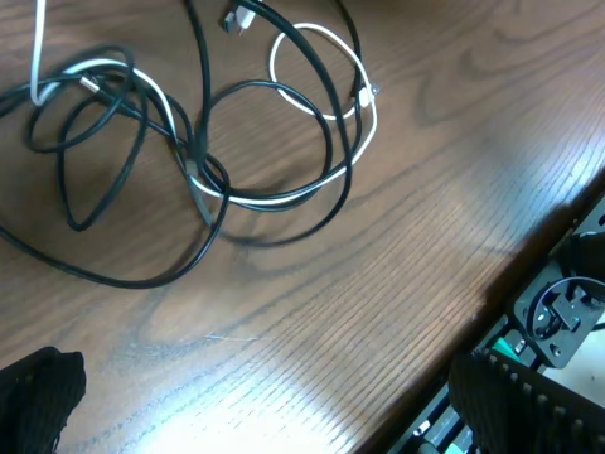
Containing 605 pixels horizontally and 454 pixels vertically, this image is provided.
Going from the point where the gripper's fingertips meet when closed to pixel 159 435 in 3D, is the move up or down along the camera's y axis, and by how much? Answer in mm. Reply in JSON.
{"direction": "down", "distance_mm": 104}

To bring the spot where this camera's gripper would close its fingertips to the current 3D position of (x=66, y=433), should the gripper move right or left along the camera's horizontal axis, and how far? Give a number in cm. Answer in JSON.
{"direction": "left", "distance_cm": 4.1}

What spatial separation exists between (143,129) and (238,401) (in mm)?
214

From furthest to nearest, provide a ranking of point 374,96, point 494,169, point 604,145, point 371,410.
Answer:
point 604,145
point 494,169
point 374,96
point 371,410

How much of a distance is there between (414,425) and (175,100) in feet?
1.023

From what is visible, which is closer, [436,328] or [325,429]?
[325,429]

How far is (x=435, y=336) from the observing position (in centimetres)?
35.7

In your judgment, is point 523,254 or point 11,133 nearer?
point 11,133

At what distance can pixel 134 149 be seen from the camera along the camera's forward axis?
0.988 ft

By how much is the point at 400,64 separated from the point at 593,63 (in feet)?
0.951

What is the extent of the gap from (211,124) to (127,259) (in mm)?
127

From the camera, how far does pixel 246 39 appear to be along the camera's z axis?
0.363 meters

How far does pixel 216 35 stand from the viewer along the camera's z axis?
1.159 feet

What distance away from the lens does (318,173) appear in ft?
1.165

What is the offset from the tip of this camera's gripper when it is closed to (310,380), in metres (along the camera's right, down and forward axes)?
(0.014, 0.081, 0.214)

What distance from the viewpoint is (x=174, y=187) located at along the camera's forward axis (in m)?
0.307

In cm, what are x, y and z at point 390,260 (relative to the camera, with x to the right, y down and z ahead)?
(7.4, 2.9, 35.9)

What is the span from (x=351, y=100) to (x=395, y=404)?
26.6cm

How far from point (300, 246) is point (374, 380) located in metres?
0.120

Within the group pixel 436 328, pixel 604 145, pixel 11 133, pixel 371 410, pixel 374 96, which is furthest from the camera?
pixel 604 145

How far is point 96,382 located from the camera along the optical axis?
0.841ft

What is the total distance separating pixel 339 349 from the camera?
0.323 m

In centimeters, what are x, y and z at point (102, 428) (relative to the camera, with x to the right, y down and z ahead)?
(-12.8, 12.9, 25.1)

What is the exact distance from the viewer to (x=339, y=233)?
348 mm

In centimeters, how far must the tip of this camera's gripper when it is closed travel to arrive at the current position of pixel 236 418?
21.6

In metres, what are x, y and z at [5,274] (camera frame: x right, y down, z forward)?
(-0.194, 0.031, 0.252)

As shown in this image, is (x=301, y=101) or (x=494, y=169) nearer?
(x=301, y=101)
